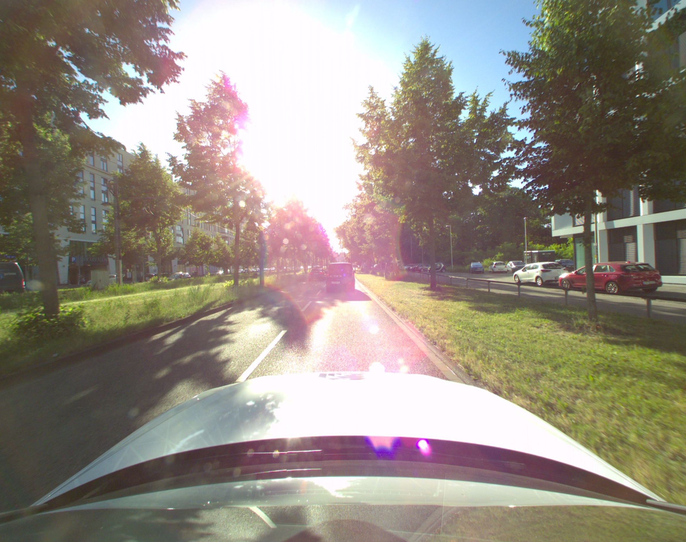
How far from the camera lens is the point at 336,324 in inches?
298

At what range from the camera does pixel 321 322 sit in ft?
26.1

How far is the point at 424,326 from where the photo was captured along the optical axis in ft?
22.0

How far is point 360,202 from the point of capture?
1547 centimetres

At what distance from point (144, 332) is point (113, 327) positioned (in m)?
0.70

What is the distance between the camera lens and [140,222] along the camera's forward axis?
23784mm

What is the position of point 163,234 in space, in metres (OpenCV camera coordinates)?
(-18.02, -3.66, 27.75)

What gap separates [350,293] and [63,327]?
1248 centimetres

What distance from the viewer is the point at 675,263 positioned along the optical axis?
15200 millimetres

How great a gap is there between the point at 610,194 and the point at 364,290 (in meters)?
13.0

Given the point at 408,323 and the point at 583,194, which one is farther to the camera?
the point at 408,323

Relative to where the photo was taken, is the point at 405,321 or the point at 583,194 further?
the point at 405,321

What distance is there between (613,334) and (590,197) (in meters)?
2.75

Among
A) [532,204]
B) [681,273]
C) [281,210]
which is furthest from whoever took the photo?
[281,210]

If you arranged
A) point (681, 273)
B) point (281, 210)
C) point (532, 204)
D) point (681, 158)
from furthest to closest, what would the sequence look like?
point (281, 210), point (681, 273), point (532, 204), point (681, 158)

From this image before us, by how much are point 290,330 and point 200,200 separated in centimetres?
941

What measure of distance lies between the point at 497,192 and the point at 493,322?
32.0 ft

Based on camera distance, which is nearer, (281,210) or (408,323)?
(408,323)

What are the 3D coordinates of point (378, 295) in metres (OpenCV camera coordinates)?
(1.78, 1.19, 14.27)

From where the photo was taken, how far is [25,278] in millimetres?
20456

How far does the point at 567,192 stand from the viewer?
534 centimetres

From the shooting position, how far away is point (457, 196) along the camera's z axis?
14.0 m

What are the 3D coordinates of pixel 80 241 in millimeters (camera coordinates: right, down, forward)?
(-42319, -4697, 44464)
